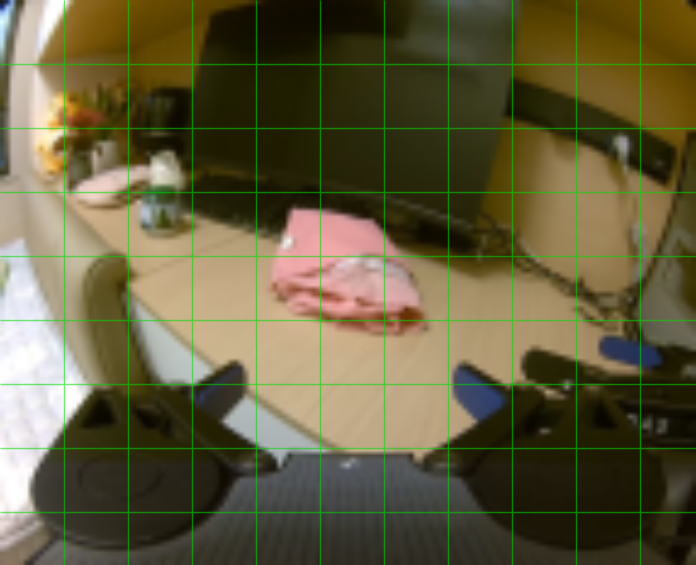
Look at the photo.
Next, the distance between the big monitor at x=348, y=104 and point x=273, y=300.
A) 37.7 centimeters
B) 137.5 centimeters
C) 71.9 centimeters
A
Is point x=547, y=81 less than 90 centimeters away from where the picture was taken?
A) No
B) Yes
B
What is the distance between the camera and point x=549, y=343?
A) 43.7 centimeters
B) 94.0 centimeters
A
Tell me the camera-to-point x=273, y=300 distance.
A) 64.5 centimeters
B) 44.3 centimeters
B
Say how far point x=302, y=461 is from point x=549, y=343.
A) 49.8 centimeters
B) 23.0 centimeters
A
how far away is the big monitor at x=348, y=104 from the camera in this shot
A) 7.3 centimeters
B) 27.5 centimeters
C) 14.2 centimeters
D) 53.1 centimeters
D
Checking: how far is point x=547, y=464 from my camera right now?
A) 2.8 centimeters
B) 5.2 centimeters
B
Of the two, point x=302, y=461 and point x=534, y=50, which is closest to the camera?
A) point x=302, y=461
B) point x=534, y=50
A
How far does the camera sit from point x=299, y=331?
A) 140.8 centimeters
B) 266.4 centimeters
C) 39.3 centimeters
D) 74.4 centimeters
C
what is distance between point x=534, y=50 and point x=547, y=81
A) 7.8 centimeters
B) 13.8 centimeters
A
